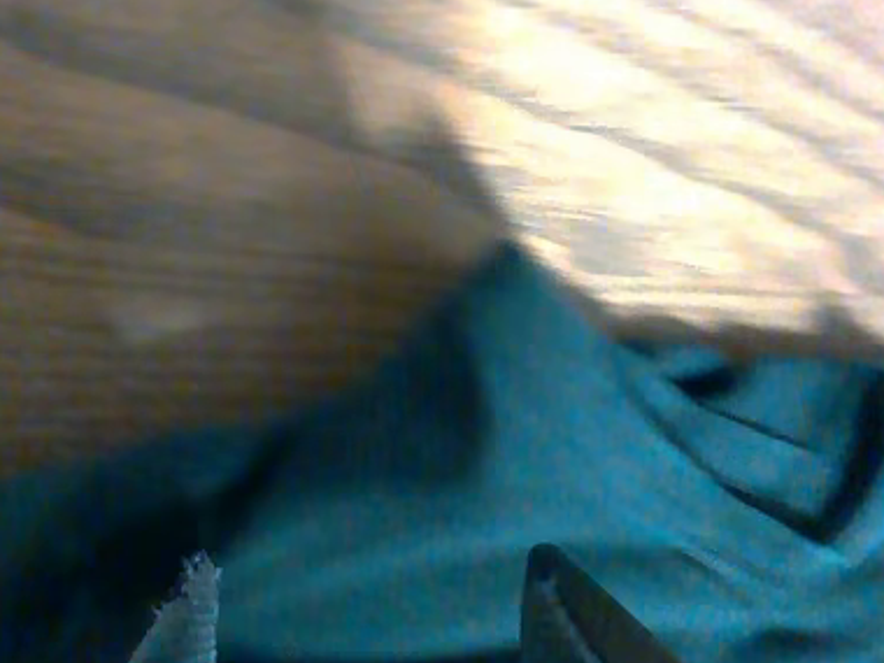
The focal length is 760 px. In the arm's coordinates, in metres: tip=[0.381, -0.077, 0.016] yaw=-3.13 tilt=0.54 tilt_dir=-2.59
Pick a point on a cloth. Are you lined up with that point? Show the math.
Cloth: at (824, 512)
Going straight down, the gripper lands at: (285, 522)
Offset right in the image ≈ 0.139 m
Offset up in the image ≈ -0.027 m
Image right, in the arm's axes = (cos(yaw), sin(yaw)) = (cos(-3.13), sin(-3.13)) = (-1.000, -0.012)
Image up, in the arm's axes = (-sin(yaw), cos(yaw)) = (0.012, -1.000)
Move = offset right * image right + offset up * image up = 0.139 * (-1.000, -0.012) + (-0.027) * (0.012, -1.000) = (-0.139, 0.025) m
New position = tip + move = (0.381, -0.077) + (-0.139, 0.025) = (0.242, -0.052) m
Distance to move = sqrt((-0.139)^2 + 0.025^2) = 0.141 m
Lined up (within 0.02 m)? 0.141 >= 0.02, so no
